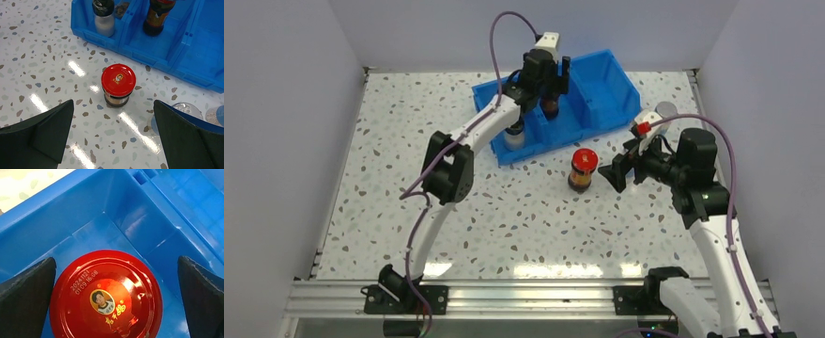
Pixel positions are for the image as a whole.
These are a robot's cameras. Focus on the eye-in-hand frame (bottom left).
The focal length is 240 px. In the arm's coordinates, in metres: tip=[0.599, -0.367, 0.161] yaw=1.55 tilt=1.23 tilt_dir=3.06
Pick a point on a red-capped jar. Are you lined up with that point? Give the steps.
Red-capped jar: at (105, 309)
Going straight down, the gripper lands at: (117, 261)
Gap right in the picture ≈ -0.006 m
Gap up in the picture ≈ -0.027 m
Picture right, in the arm's axes = (cos(yaw), sin(yaw)) = (cos(1.55), sin(1.55)) = (0.021, 1.000)
Picture up, in the arm's axes = (-sin(yaw), cos(yaw)) = (-1.000, 0.021)
Move = gap right × picture right + gap up × picture up = -0.006 × (0.021, 1.000) + (-0.027) × (-1.000, 0.021) = (0.027, -0.007) m
Goal = tip + move = (0.599, -0.367) + (0.027, -0.007) = (0.626, -0.374) m
Distance to move = √(0.027² + (-0.007)²) = 0.028 m
Lined up (within 0.02 m)? 0.028 ≥ 0.02, so no
